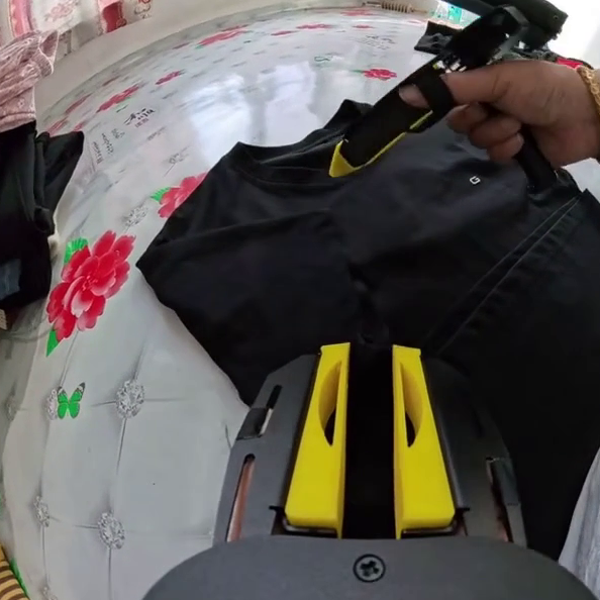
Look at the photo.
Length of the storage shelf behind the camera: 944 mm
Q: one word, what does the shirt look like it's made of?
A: Fabric
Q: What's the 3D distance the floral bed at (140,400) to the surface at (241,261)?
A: 16.6 centimeters
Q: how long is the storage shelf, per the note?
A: 944 mm
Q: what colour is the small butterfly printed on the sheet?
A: The butterfly is green.
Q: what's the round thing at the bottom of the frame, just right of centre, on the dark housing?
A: A screw head
